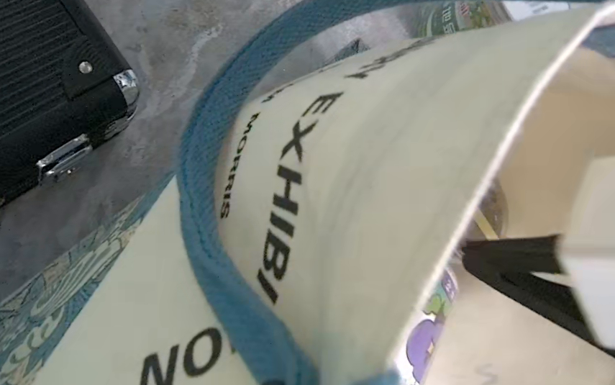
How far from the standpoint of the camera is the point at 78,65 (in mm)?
242

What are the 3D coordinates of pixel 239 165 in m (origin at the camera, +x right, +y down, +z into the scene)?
(-0.019, -0.008, 0.135)

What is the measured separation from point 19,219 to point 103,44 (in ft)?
0.342

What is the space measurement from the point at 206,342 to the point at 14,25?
0.202 meters

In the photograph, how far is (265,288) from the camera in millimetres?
114

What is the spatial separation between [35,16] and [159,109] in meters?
0.098

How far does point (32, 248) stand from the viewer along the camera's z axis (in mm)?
276

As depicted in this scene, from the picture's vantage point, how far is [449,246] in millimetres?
81

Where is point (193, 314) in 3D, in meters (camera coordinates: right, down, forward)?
(-0.028, 0.027, 0.125)

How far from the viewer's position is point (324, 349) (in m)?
0.092

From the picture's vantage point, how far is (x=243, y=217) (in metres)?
0.127

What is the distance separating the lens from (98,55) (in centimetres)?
24.7

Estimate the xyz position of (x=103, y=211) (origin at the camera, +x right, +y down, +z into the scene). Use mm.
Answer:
(-122, 9, 295)

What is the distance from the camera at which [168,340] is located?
0.421 feet

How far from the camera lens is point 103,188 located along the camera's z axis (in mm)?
297
